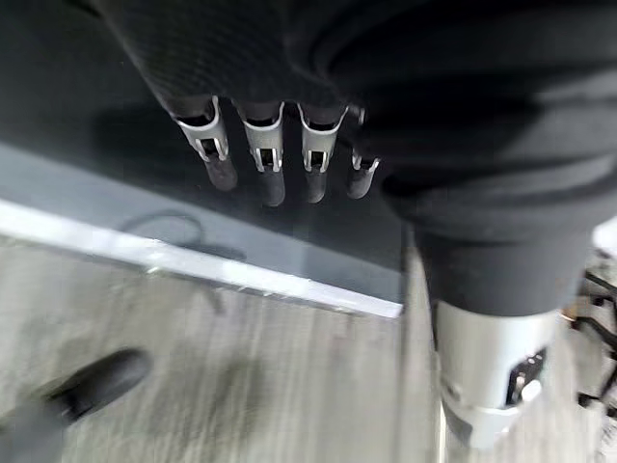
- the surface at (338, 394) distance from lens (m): 0.663
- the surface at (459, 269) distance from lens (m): 0.067
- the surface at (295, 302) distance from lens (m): 0.587
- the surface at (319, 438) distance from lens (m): 0.623
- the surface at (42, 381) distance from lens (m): 0.450
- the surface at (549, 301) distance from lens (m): 0.063
